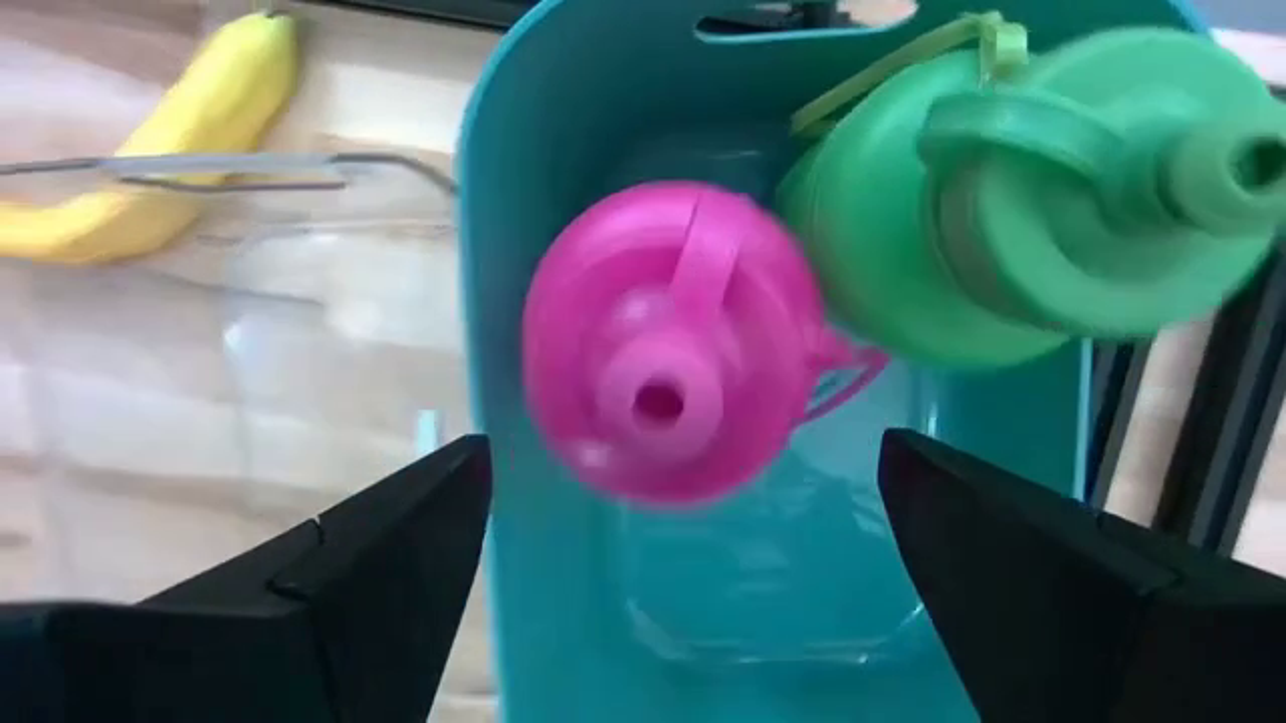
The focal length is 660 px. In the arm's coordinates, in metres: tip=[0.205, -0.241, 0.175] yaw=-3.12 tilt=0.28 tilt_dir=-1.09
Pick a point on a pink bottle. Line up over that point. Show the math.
Pink bottle: at (664, 342)
Spot straight below the gripper: (706, 451)
Error right in the image ≈ -0.008 m
Error up in the image ≈ 0.021 m
Image right, in the arm's axes = (cos(yaw), sin(yaw)) = (cos(-3.12), sin(-3.12)) = (-1.000, -0.022)
Image up, in the arm's axes = (-sin(yaw), cos(yaw)) = (0.022, -1.000)
Move = error right · image right + error up · image up = -0.008 · (-1.000, -0.022) + 0.021 · (0.022, -1.000) = (0.008, -0.021) m
New position = tip + move = (0.205, -0.241) + (0.008, -0.021) = (0.213, -0.262) m
Distance to move = √(0.008² + (-0.021)²) = 0.022 m
Lined up to begin with (within 0.02 m)? 0.022 ≥ 0.02, so no
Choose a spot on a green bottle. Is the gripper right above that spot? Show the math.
Green bottle: at (1025, 191)
Spot straight below the gripper: (706, 451)
Error right in the image ≈ 0.050 m
Error up in the image ≈ 0.046 m
Image right, in the arm's axes = (cos(yaw), sin(yaw)) = (cos(-3.12), sin(-3.12)) = (-1.000, -0.022)
Image up, in the arm's axes = (-sin(yaw), cos(yaw)) = (0.022, -1.000)
Move = error right · image right + error up · image up = 0.050 · (-1.000, -0.022) + 0.046 · (0.022, -1.000) = (-0.049, -0.047) m
New position = tip + move = (0.205, -0.241) + (-0.049, -0.047) = (0.156, -0.288) m
Distance to move = √((-0.049)² + (-0.047)²) = 0.068 m
Lined up (within 0.02 m)? 0.068 ≥ 0.02, so no
